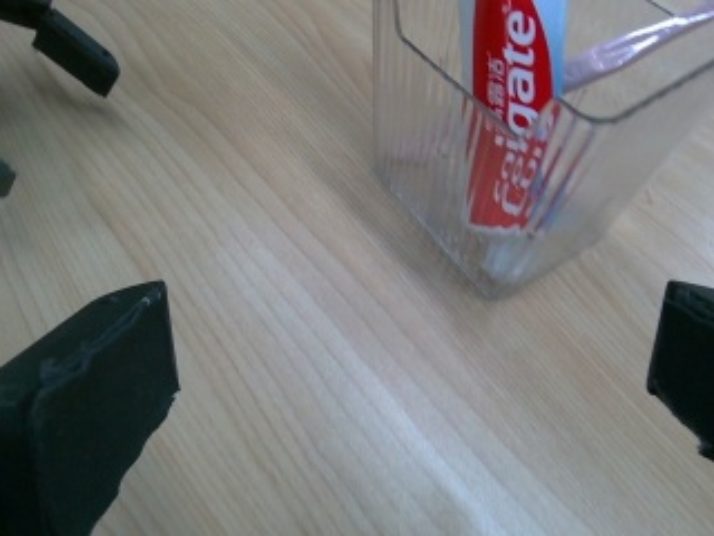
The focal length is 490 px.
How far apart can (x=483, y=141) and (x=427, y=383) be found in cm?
9.5

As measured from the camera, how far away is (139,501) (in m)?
0.170

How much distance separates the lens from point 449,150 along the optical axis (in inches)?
7.39

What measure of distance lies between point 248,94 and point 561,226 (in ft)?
0.648

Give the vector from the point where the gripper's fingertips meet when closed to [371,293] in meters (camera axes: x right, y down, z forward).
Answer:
(-0.005, 0.005, 0.104)

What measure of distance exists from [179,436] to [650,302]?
0.208 metres

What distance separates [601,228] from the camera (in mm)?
220

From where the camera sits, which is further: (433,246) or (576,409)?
(433,246)

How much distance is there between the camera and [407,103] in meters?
0.195

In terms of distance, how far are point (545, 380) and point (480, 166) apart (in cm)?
9.1

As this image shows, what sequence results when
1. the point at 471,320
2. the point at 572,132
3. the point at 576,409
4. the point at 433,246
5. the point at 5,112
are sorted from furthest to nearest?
the point at 5,112 > the point at 433,246 > the point at 471,320 > the point at 576,409 > the point at 572,132

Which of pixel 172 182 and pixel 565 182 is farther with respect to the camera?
pixel 172 182

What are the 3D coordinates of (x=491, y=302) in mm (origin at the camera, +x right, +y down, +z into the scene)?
(60, 15, 216)

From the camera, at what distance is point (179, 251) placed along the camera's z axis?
0.227 m

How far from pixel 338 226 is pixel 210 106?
116 mm

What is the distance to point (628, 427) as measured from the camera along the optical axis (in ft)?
0.610

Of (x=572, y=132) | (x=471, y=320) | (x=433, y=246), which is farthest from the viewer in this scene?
(x=433, y=246)

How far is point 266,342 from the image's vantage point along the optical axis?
0.203 metres

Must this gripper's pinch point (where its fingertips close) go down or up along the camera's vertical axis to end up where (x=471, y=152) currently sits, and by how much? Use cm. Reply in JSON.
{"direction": "up", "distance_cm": 4.8}

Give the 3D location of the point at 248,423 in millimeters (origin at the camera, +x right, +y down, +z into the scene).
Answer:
(-41, 59, 185)

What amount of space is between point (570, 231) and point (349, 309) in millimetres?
97

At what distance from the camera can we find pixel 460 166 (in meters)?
0.186

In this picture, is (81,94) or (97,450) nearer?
(97,450)

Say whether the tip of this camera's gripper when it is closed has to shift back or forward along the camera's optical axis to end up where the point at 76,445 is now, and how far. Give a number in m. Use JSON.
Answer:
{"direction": "back", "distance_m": 0.051}

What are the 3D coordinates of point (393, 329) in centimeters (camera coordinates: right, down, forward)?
(1.6, 2.6, 20.7)

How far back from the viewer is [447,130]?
0.597 feet

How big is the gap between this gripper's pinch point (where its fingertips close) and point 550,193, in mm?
79
